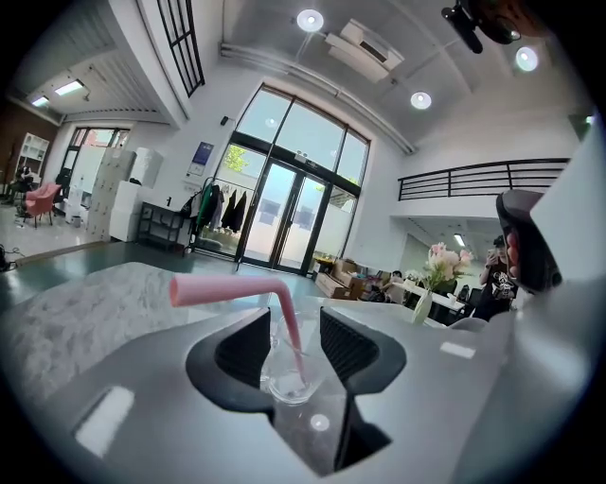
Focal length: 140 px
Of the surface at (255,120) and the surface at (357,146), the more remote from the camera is the surface at (357,146).
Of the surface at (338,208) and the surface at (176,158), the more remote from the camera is the surface at (338,208).
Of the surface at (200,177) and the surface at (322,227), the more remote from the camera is the surface at (322,227).
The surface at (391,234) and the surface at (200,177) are 5.15 m apart.
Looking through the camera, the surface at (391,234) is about 4.02 m away.
